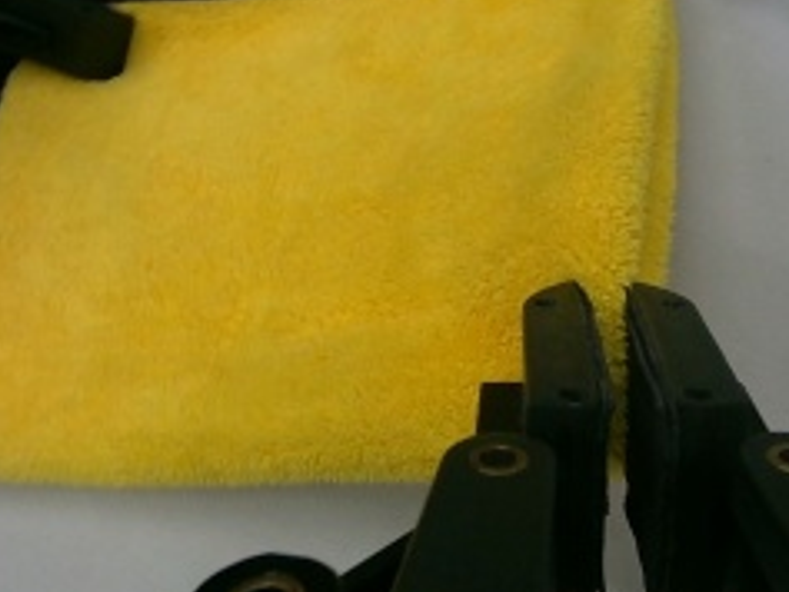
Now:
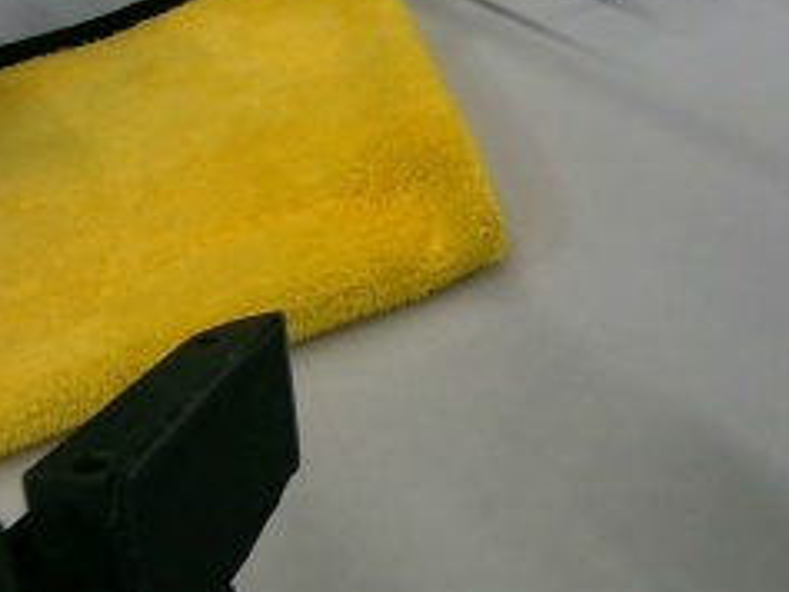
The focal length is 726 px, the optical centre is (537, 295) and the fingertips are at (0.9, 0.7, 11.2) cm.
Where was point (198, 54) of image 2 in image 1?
[415, 38]
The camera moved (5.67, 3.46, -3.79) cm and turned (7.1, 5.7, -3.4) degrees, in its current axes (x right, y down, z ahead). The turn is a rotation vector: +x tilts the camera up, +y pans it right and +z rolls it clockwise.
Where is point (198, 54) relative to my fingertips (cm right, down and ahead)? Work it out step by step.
In image 1: (415, 38)
Lens distortion: small
With the camera's turn undone = (415, 38) rotated by (-7.1, -5.7, 3.4) degrees = (358, 123)
Parallax in x = 358 - 198 = 160 px
Pixels from centre = 358 - 537 = -179 px
Depth = (focal length * move right - pixels from centre * move ahead) / parallax = (726 * 5.67 - (-179) * (-3.79)) / 160 = (4116.42 - 678.41) / 160 = 3438.01 / 160 = 21.5 cm
Right of the camera = (x - centre x) * depth / focal length = (198 - 537) * 21.5 / 726 = -10.0 cm
Down from the camera = (y - centre y) * depth / focal length = (54 - 295) * 21.5 / 726 = -7.1 cm
Offset = (right, down, depth) - fingertips = (-10.0, -7.1, 21.5) - (0.9, 0.7, 11.2) = (-10.9, -7.8, 10.3) cm
Is that point where the fingertips would close? no
